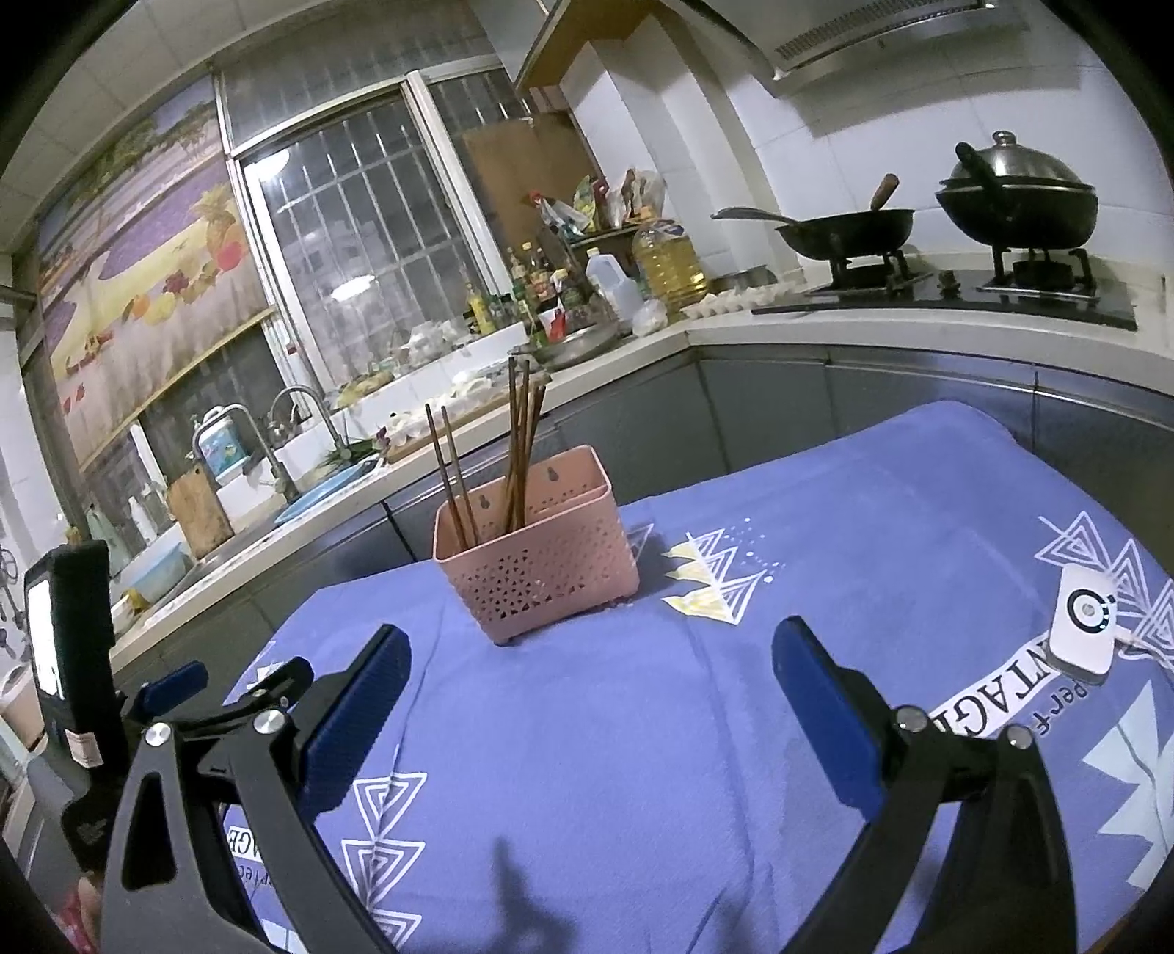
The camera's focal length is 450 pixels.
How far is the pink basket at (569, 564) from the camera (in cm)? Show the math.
True span ≈ 15.2 cm
Opposite edges: (449, 580), (619, 515)
Apparent span = √((619 - 449)² + (580 - 515)²) = 182 px
Distance from the camera = focal length · true span / apparent span = 450 · 15.2 / 182 = 37.6 cm
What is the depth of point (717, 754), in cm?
23.4
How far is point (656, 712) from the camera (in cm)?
28.0
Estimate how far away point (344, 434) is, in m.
1.183
